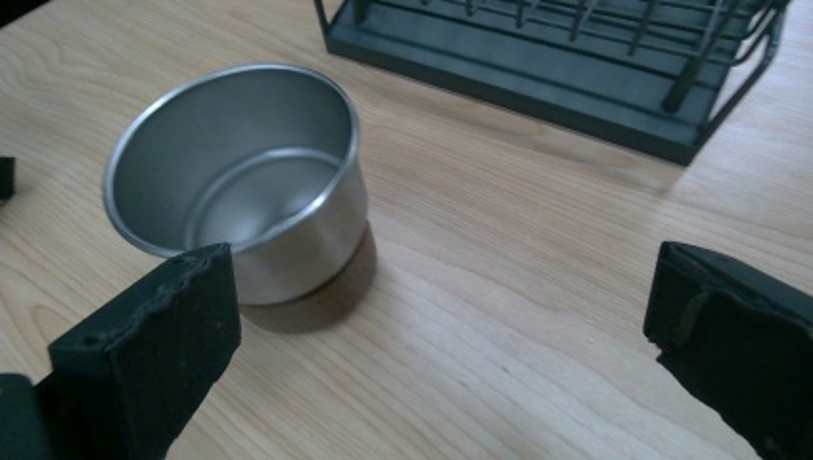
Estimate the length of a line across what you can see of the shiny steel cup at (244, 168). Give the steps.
Actual size ≈ 8.3 cm
Edges: (142, 113), (363, 233)
Size in the image = √((363 - 142)² + (233 - 113)²) = 251 px
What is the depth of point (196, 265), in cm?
7.5
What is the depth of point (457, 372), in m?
0.166
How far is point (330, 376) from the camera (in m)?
0.170
